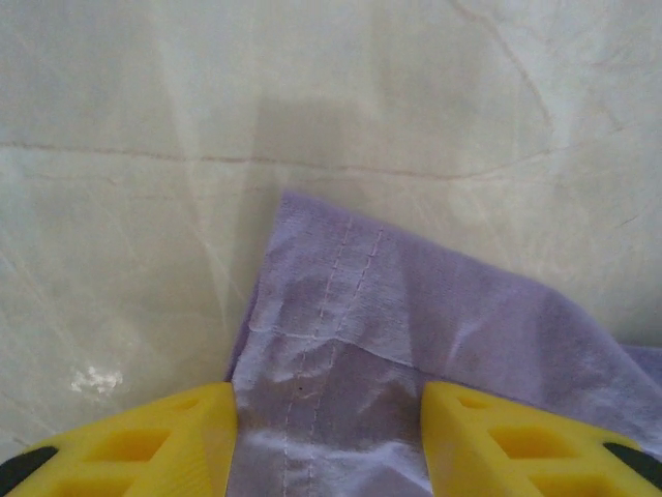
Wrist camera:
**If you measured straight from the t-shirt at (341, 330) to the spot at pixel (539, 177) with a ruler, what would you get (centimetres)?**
5.7 centimetres.

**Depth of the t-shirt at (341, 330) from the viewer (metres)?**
0.091 metres.

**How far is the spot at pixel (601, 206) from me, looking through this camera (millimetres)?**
96 millimetres.

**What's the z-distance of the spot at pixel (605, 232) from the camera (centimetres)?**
9.8 centimetres.

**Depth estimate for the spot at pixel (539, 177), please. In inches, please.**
3.6 inches.

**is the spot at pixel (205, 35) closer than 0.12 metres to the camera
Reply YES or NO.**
YES.

